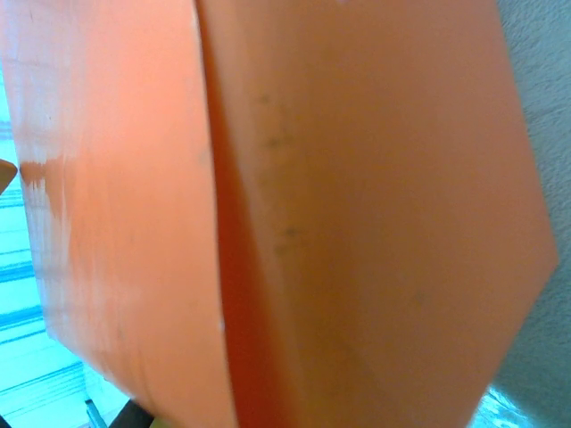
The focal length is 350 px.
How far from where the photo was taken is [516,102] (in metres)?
0.07

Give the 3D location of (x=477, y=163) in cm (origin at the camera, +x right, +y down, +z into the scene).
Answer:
(3.5, -0.9, 6.3)

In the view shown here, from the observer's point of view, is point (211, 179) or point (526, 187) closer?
point (211, 179)

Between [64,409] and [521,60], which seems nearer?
[521,60]

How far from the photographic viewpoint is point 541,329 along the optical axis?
7.3cm

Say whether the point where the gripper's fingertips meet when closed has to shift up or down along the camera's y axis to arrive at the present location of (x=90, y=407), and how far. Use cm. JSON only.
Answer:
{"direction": "down", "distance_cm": 30.0}

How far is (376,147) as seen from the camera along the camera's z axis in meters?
0.05

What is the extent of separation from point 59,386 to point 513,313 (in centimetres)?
73.0

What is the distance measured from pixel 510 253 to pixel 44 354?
0.71 m

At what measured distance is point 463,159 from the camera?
2.41 inches

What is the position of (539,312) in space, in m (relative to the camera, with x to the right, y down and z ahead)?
(0.054, 0.021, 0.073)

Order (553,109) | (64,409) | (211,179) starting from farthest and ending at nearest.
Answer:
(64,409)
(553,109)
(211,179)

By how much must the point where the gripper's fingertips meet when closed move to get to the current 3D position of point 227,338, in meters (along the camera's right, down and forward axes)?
(-0.008, -0.016, -0.045)

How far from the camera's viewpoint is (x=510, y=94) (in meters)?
0.07

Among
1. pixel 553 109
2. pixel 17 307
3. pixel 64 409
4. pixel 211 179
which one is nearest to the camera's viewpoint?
pixel 211 179

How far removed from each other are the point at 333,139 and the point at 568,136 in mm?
50

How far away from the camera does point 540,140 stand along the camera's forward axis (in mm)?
69

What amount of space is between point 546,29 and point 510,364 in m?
0.07

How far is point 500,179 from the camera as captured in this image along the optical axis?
65 millimetres

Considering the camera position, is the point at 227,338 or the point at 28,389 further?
the point at 28,389

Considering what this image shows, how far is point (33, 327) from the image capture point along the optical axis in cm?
56.9

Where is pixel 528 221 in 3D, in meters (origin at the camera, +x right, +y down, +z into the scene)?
(0.048, 0.002, 0.068)

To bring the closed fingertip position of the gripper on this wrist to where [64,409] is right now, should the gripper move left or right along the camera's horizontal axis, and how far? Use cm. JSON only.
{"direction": "left", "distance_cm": 37.7}

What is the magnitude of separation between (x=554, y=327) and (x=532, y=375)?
1.3 cm

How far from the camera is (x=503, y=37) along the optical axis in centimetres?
7.0

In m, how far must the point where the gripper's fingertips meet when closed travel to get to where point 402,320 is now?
0.05
